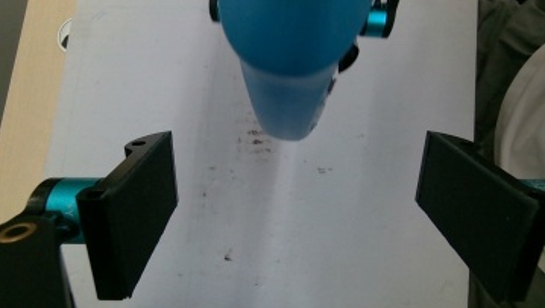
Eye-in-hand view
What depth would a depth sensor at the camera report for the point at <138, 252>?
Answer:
Close to 7.9 cm.
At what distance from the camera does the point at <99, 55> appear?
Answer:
Its depth is about 41.5 cm.
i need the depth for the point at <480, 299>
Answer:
Around 36.6 cm.
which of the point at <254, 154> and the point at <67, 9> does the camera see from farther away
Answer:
The point at <67, 9>.
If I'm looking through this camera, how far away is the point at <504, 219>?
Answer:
Around 7.2 cm.
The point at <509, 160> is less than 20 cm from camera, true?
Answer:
no
